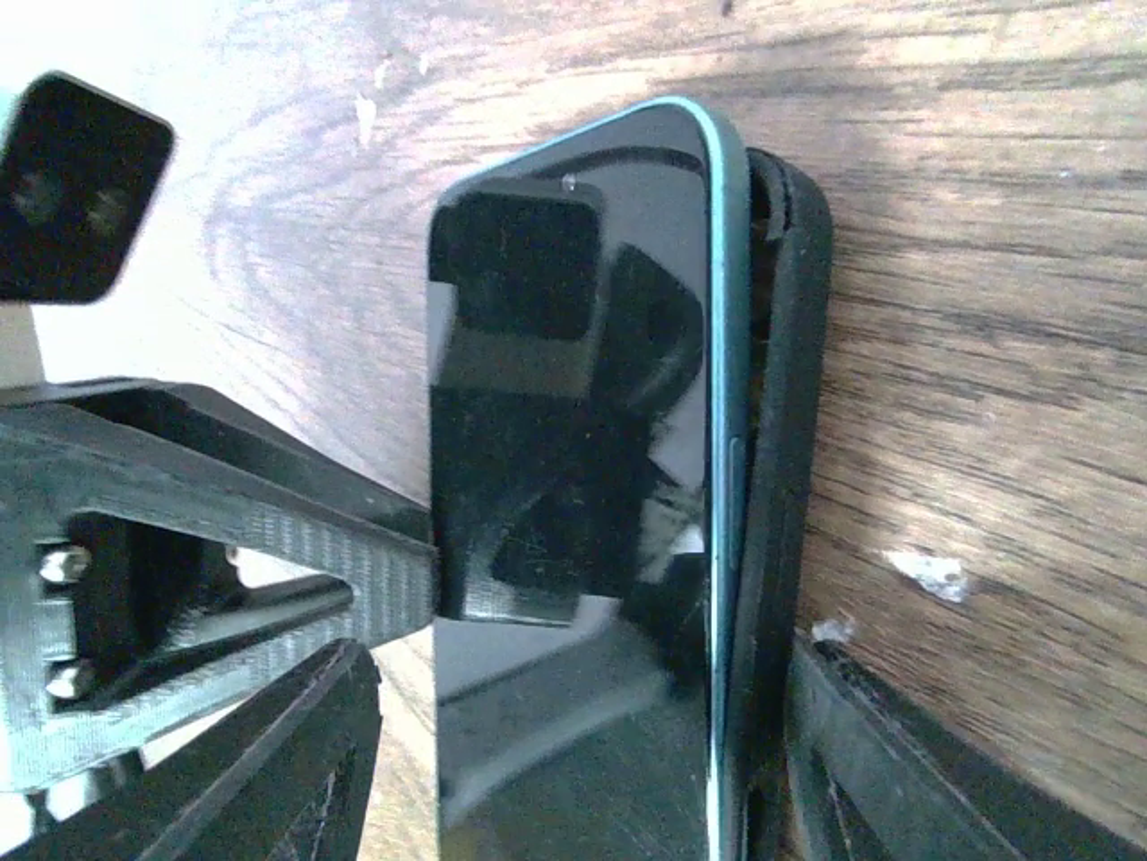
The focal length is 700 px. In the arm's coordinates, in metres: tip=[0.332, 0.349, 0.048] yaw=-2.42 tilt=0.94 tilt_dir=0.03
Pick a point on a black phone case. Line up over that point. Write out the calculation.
Black phone case: pixel (791, 207)
Spot straight below the gripper: (633, 670)
Gap right in the picture ≈ 0.026 m
Gap up in the picture ≈ 0.063 m
Picture right, in the arm's axes = (cos(yaw), sin(yaw)) = (cos(-2.42), sin(-2.42)) = (-0.751, -0.661)
Picture up, in the arm's axes = (-sin(yaw), cos(yaw)) = (0.661, -0.751)
Move = gap right × picture right + gap up × picture up = 0.026 × (-0.751, -0.661) + 0.063 × (0.661, -0.751) = (0.022, -0.064) m
New position = tip + move = (0.332, 0.349) + (0.022, -0.064) = (0.354, 0.285) m
Length of the move = √(0.022² + (-0.064)²) = 0.068 m
Lined up already (within 0.02 m)? 0.068 ≥ 0.02, so no
